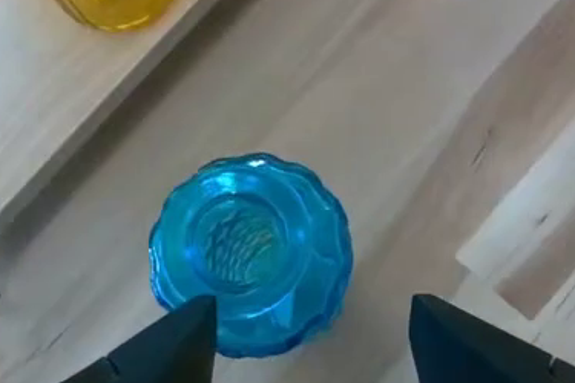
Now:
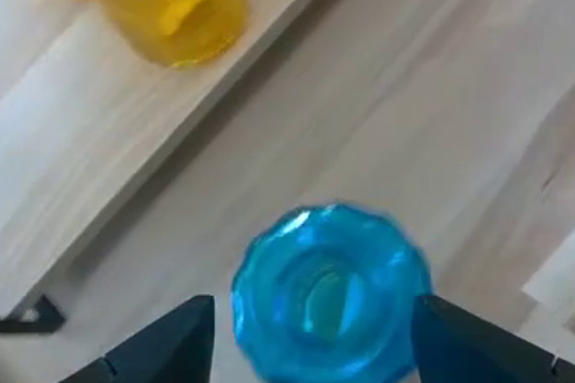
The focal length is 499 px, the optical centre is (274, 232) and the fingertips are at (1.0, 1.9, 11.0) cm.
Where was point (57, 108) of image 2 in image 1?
out of view
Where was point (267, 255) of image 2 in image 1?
[185, 204]
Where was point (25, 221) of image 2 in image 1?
out of view
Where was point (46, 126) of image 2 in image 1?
out of view
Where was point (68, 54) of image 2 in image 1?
out of view
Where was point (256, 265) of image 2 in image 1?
[171, 213]
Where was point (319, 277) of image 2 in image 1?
[235, 222]
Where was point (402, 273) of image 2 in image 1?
[320, 223]
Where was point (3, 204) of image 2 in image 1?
out of view
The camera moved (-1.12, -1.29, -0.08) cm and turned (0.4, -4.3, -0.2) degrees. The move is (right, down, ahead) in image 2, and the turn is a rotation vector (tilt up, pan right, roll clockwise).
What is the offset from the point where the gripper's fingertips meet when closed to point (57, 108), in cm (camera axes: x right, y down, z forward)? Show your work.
Same point in image 1: out of view, so can't triangulate
Estimated depth ≈ 24.4 cm
Right of the camera ≈ -10.7 cm
Down from the camera ≈ -6.2 cm
Offset = (right, down, depth) - fingertips = (-10.7, -6.2, 24.4) - (1.0, 1.9, 11.0) = (-11.7, -8.1, 13.4) cm
Is that point where the fingertips would close? no
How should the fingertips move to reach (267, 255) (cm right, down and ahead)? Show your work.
Same point in image 1: (185, 204)
Lens distortion: small
Without the rotation = (185, 204) rotated by (-0.4, 4.3, 0.2) degrees = (223, 208)
Shift in y = 208 - 255 = -47 px
Pixels from centre = 208 - 232 = -24 px
Depth = (focal length · move down - pixels from centre · move ahead) / shift = (499 · (-1.29) - (-24) · (-0.08)) / (-47) = (-643.71 - 1.92) / (-47) = -645.63 / (-47) = 13.7 cm
Right of the camera = (x - centre x) · depth / focal length = (267 - 274) · 13.7 / 499 = -0.2 cm
Down from the camera = (y - centre y) · depth / focal length = (255 - 232) · 13.7 / 499 = 0.6 cm
Offset = (right, down, depth) - fingertips = (-0.2, 0.6, 13.7) - (1.0, 1.9, 11.0) = (-1.2, -1.3, 2.7) cm
Is that point where the fingertips would close? no
